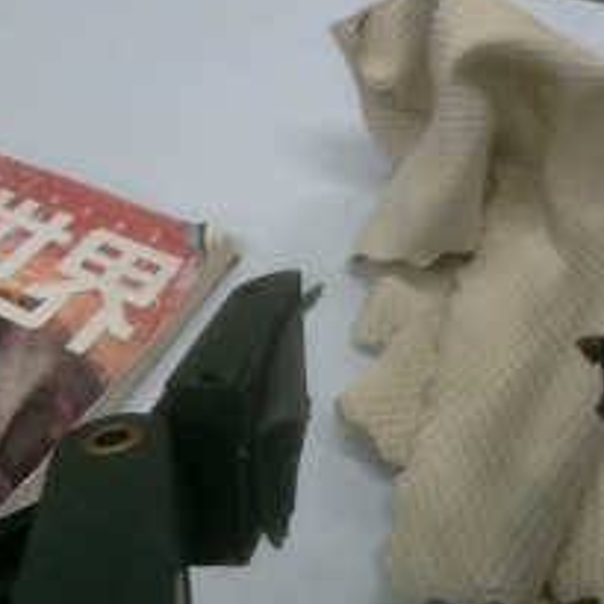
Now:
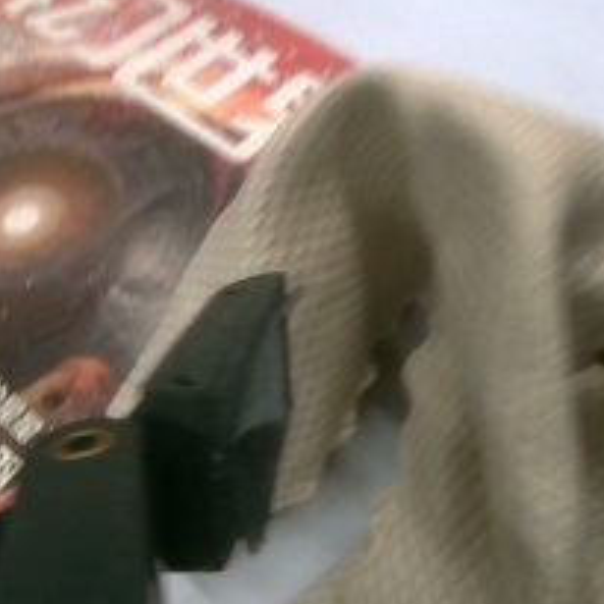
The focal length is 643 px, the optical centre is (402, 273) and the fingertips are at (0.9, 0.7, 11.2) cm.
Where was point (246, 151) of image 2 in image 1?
[42, 315]
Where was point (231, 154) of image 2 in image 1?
[26, 322]
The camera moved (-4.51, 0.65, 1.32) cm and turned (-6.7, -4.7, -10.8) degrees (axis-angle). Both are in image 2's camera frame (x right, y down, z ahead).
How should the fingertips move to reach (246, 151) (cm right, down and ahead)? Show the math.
In image 1: (42, 315)
Lens distortion: small
Without the rotation = (42, 315) rotated by (6.7, 4.7, 10.8) degrees = (112, 179)
Shift in x = 112 - 246 = -134 px
Pixels from centre = 112 - 402 = -290 px
Depth = (focal length * move right - pixels from centre * move ahead) / shift = (643 * (-4.51) - (-290) * 1.32) / (-134) = (-2899.93 - (-382.8)) / (-134) = -2517.13 / (-134) = 18.8 cm
Right of the camera = (x - centre x) * depth / focal length = (246 - 402) * 18.8 / 643 = -4.6 cm
Down from the camera = (y - centre y) * depth / focal length = (151 - 273) * 18.8 / 643 = -3.6 cm
Offset = (right, down, depth) - fingertips = (-4.6, -3.6, 18.8) - (0.9, 0.7, 11.2) = (-5.5, -4.3, 7.6) cm
Between the fingers? no
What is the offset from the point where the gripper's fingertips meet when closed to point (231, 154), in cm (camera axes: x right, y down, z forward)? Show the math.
In image 1: (26, 322)
Lens distortion: small
Without the rotation = (26, 322) rotated by (6.7, 4.7, 10.8) degrees = (97, 183)
Shift in x = 97 - 231 = -134 px
Pixels from centre = 97 - 402 = -305 px
Depth = (focal length * move right - pixels from centre * move ahead) / shift = (643 * (-4.51) - (-305) * 1.32) / (-134) = (-2899.93 - (-402.6)) / (-134) = -2497.33 / (-134) = 18.6 cm
Right of the camera = (x - centre x) * depth / focal length = (231 - 402) * 18.6 / 643 = -4.9 cm
Down from the camera = (y - centre y) * depth / focal length = (154 - 273) * 18.6 / 643 = -3.4 cm
Offset = (right, down, depth) - fingertips = (-4.9, -3.4, 18.6) - (0.9, 0.7, 11.2) = (-5.8, -4.1, 7.4) cm
Between the fingers? no
